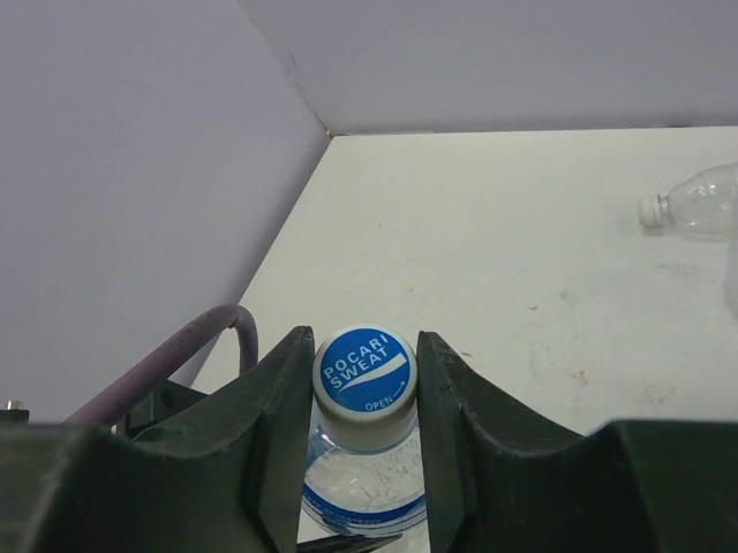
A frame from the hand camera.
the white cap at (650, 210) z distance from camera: 20.9 in
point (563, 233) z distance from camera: 23.7 in
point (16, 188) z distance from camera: 21.3 in
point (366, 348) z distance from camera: 5.4 in
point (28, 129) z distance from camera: 21.3 in
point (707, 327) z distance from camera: 18.7 in
